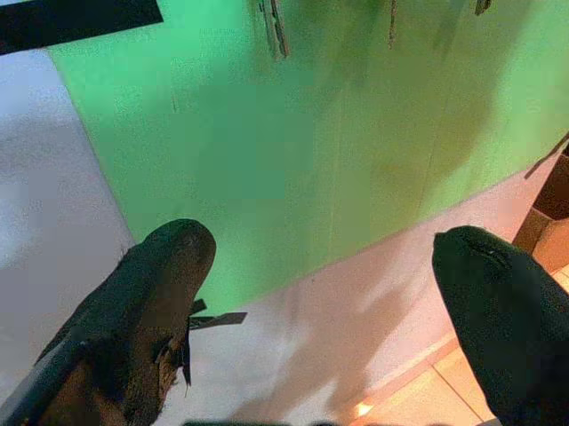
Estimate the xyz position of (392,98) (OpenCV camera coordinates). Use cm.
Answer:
(8.6, -9.6, 28.7)

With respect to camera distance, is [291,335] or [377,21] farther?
[291,335]

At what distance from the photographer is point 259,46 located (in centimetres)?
20.8

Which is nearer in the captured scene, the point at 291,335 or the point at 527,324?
the point at 527,324

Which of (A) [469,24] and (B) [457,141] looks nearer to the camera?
(A) [469,24]

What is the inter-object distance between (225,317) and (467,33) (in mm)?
326

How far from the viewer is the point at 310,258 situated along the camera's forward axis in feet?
1.179

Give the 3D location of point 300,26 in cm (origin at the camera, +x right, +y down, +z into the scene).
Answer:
(0.9, -11.6, 21.3)

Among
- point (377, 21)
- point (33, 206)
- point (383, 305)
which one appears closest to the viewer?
point (33, 206)

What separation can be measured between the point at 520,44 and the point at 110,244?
39.6 cm

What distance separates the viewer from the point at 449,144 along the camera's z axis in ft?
1.205

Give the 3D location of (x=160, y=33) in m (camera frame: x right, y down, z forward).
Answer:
(-0.064, -0.094, 0.180)

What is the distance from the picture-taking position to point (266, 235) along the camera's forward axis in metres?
0.305

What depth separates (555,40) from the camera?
1.174 ft

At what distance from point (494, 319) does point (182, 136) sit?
0.191 metres

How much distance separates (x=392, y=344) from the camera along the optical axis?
686mm

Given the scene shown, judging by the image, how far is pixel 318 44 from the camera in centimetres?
22.6

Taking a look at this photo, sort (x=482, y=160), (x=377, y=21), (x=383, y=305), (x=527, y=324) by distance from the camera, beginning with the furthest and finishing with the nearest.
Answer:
(x=383, y=305) → (x=482, y=160) → (x=377, y=21) → (x=527, y=324)

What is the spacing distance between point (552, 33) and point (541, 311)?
0.411 m

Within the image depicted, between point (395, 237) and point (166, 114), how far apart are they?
12.05 inches

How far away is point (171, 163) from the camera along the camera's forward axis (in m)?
0.223

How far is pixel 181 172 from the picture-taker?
23.0 centimetres

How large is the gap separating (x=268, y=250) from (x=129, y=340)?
0.842 ft
